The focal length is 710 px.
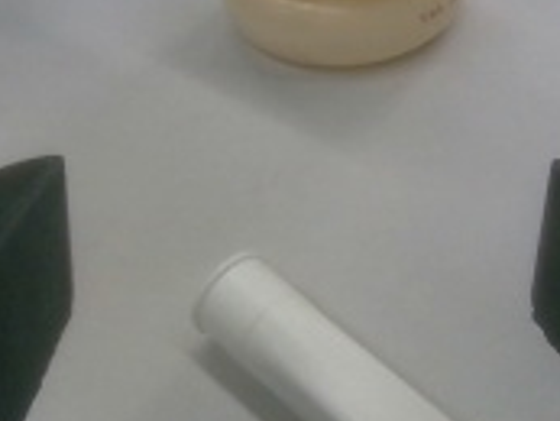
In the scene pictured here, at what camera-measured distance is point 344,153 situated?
0.252m

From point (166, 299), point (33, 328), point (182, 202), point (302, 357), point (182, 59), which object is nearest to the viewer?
point (33, 328)

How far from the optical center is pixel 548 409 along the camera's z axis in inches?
7.33

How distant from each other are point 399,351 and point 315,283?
0.106ft

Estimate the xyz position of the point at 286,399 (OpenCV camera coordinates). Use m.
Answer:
(0.001, 0.047, 0.181)

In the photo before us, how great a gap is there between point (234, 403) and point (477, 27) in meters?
0.192

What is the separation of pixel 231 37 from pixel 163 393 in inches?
6.53

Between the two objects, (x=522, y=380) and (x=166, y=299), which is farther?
(x=166, y=299)

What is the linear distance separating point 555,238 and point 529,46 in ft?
0.690

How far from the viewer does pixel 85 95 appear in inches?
11.12

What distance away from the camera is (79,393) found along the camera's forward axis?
0.646ft

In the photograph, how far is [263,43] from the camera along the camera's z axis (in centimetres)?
28.8

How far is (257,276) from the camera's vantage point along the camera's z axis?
19.0cm

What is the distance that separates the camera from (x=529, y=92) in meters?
0.268

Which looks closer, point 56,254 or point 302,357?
point 56,254

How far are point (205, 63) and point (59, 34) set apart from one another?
77 mm

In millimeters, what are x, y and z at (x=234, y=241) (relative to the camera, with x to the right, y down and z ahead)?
(-15, 10, 228)

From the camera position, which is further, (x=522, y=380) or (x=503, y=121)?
(x=503, y=121)

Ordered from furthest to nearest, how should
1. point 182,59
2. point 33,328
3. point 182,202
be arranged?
point 182,59 > point 182,202 > point 33,328

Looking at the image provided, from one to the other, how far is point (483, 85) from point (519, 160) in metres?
0.041

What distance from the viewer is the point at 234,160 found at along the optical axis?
0.828 feet

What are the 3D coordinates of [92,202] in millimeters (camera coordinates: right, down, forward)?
(-66, -3, 243)

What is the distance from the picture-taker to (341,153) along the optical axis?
252 mm
